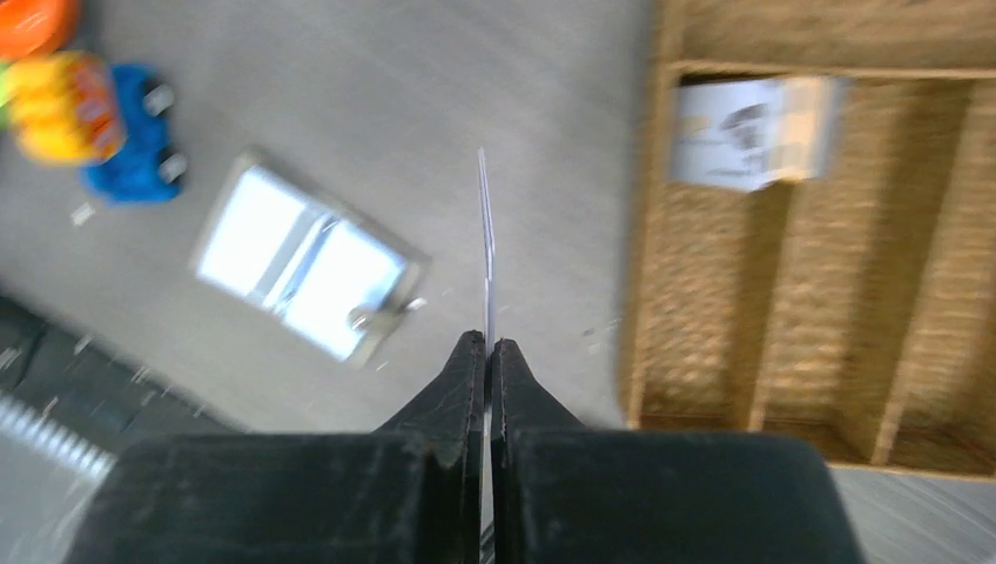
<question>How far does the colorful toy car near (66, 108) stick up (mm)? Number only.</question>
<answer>76</answer>
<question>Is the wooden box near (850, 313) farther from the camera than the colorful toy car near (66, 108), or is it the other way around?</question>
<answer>wooden box</answer>
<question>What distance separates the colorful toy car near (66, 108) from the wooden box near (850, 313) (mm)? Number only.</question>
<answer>545</answer>
